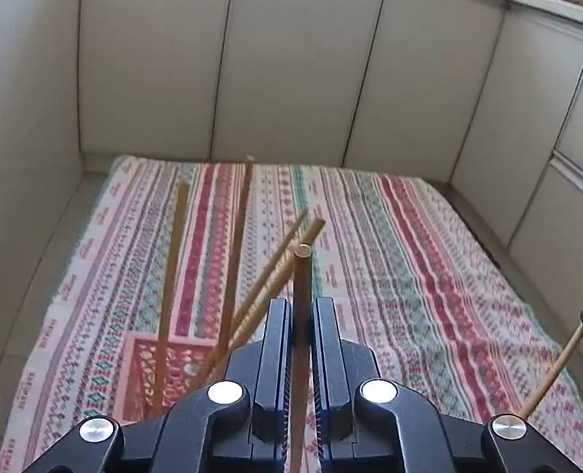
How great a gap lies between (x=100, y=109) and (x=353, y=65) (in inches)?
28.82

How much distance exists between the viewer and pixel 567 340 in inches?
33.35

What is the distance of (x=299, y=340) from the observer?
115 millimetres

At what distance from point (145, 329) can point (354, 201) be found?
0.413 m

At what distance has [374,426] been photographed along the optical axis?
0.245ft

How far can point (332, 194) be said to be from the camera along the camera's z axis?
0.700 m

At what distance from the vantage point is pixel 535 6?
34.86 inches

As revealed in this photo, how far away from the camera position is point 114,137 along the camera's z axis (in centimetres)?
112.6

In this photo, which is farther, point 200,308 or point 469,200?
point 469,200

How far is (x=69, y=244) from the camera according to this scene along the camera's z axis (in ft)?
3.097

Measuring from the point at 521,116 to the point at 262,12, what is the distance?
2.519 ft

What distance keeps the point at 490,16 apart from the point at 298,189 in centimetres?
89.6

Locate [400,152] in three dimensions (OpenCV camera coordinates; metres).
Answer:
(0.349, -0.266, 1.292)

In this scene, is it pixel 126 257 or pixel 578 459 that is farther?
pixel 126 257

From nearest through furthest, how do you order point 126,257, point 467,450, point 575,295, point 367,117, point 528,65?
point 467,450
point 126,257
point 575,295
point 528,65
point 367,117

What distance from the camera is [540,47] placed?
35.73 inches

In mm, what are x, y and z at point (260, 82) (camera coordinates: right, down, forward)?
(-87, -419, 1090)
